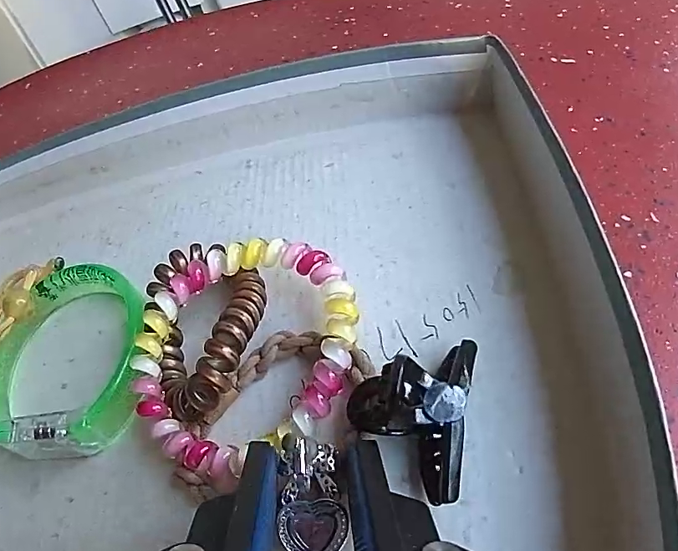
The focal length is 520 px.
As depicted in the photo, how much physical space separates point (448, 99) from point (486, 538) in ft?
0.525

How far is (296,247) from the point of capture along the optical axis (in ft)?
0.500

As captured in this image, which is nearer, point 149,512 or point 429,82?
point 149,512

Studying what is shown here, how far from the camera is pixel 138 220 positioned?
0.203 metres

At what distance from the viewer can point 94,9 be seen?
38.07 inches

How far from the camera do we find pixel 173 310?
0.144 meters

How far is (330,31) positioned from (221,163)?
120 mm

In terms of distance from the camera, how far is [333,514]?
11.3cm

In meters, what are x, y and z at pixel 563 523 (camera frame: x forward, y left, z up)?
(0.108, -0.057, -0.060)

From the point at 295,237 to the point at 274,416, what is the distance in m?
0.066

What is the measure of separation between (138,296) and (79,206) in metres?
0.088

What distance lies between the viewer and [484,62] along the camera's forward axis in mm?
183

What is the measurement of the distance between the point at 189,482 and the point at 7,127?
326mm

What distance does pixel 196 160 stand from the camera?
21.6cm

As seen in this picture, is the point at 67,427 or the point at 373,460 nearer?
the point at 373,460

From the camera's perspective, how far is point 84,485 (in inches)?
5.44

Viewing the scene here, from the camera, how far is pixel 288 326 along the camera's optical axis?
15.7 cm

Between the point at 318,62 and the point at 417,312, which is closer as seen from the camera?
the point at 417,312

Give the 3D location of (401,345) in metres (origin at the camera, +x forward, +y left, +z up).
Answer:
(0.146, -0.018, -0.020)

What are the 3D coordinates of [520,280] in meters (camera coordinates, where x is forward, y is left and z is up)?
(0.151, -0.055, -0.001)

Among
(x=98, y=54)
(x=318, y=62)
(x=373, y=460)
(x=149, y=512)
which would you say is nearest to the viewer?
(x=373, y=460)

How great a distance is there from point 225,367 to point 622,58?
0.772 feet

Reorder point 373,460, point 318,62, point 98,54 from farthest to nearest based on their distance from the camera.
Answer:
point 98,54
point 318,62
point 373,460
